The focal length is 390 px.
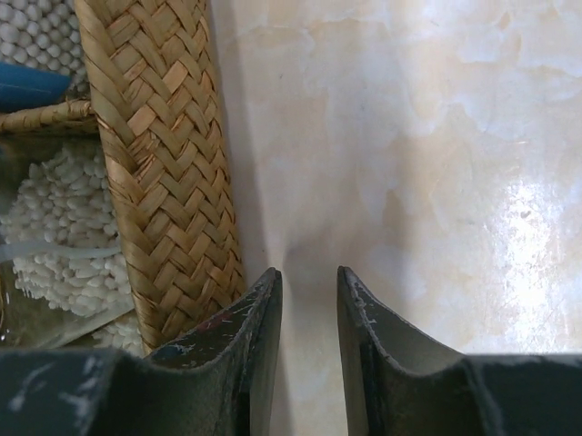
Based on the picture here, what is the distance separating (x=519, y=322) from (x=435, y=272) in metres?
0.035

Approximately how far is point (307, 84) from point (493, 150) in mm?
70

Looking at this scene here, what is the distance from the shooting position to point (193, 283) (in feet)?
0.421

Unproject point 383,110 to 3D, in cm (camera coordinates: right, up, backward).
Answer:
(3.3, 3.9, -13.9)

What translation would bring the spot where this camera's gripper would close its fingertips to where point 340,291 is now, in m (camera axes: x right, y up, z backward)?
(0.009, -0.002, 0.023)

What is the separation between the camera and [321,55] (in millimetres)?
143

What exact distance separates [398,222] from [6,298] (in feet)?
0.383

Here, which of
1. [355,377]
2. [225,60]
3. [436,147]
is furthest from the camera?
[225,60]

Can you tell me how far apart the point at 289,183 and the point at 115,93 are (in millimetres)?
70

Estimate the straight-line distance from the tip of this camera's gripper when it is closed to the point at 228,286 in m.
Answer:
0.030

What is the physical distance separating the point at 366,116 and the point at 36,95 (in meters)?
0.105

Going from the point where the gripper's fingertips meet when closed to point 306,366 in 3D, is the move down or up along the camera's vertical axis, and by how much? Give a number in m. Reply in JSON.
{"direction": "down", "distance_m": 0.041}

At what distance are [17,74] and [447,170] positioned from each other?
0.134m

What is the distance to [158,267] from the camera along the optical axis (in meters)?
0.115

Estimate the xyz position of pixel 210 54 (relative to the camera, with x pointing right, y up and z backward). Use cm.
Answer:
(-3.0, 6.1, -14.8)

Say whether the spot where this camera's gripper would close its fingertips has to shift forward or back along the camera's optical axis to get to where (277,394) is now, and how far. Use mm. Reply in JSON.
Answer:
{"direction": "forward", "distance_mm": 23}

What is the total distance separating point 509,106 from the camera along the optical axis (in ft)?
0.412

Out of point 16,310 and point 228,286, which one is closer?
point 16,310

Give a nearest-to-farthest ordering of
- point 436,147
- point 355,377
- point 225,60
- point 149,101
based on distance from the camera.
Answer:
point 355,377 → point 149,101 → point 436,147 → point 225,60

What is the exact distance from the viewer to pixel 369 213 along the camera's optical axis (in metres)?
0.147

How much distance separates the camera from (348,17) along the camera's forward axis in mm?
138

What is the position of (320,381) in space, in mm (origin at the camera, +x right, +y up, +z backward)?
(13, -69, -164)

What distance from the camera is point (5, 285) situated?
9.0 cm

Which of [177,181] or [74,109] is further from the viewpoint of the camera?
[177,181]

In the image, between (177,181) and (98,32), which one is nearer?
(98,32)

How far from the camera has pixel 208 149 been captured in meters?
0.140

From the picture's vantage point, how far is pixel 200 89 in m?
0.137
